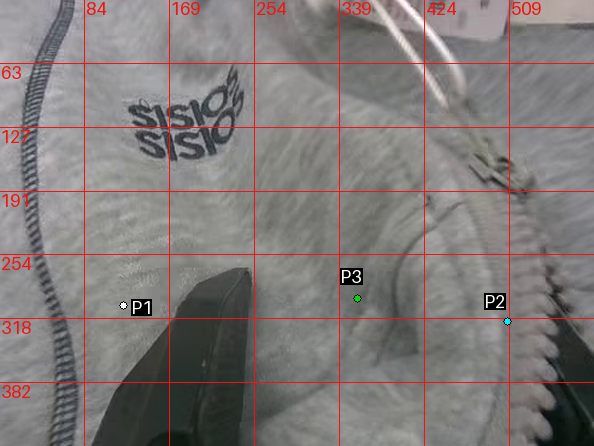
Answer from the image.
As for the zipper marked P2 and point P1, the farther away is point P1.
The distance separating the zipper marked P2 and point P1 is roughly 7.1cm.
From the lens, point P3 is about 9.3cm away.
